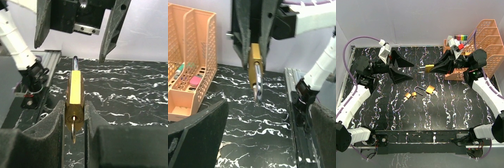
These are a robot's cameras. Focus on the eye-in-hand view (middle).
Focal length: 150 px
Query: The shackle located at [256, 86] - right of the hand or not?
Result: No.
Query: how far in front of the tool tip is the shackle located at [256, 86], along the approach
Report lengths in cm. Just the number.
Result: 3.3
